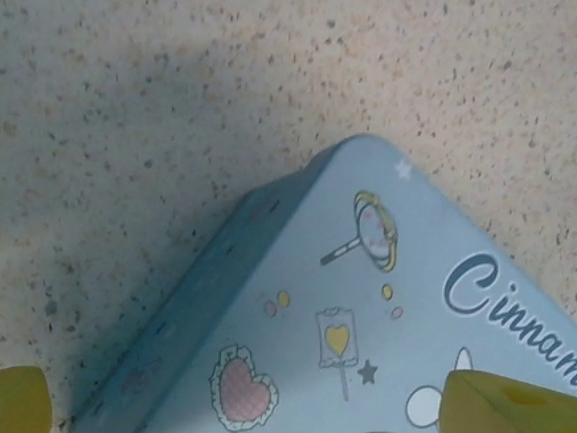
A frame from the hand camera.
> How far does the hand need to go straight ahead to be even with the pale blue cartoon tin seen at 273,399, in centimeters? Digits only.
2.2
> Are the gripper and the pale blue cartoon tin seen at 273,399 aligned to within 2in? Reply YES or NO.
YES
